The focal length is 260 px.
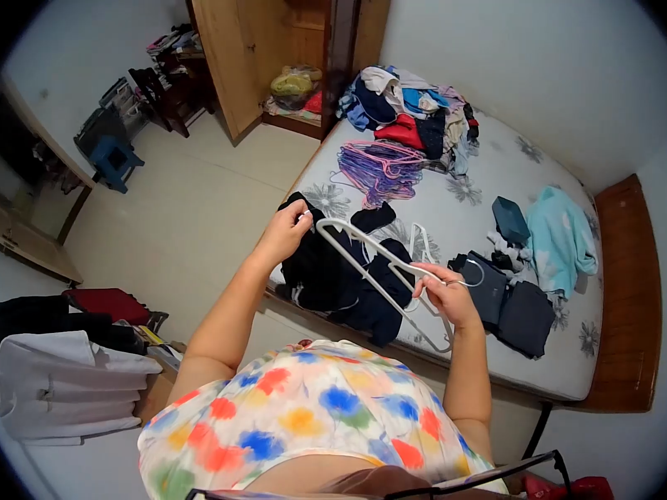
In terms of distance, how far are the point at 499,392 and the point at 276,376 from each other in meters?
1.416

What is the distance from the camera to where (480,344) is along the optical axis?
36.2cm

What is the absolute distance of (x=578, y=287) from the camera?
0.936 meters

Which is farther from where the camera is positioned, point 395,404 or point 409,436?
point 395,404

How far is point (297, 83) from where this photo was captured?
5.362 feet

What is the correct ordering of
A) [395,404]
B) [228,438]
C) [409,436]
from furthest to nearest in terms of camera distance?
[395,404] → [409,436] → [228,438]

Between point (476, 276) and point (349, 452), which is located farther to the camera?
point (476, 276)

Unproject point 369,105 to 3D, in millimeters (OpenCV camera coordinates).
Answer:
(185, -766, 1188)

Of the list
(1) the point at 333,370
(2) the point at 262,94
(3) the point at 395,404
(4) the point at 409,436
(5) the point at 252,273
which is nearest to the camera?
(4) the point at 409,436

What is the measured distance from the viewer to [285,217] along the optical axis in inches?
16.70

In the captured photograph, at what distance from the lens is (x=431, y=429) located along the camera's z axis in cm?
23.5

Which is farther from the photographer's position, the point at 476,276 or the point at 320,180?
the point at 320,180

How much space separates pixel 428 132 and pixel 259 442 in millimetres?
1319

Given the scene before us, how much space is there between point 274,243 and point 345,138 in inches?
42.58

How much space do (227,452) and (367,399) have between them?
0.177 m

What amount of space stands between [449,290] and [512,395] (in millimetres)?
1331

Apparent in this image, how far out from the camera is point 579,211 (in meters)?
0.971

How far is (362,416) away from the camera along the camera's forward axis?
24.1cm

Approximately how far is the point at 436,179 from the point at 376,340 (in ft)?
2.829

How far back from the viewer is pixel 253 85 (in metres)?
1.478

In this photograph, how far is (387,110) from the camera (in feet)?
3.820

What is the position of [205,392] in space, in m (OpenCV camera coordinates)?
(-0.153, 0.167, 0.241)

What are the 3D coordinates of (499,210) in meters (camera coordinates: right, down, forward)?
(0.877, -0.217, 1.142)
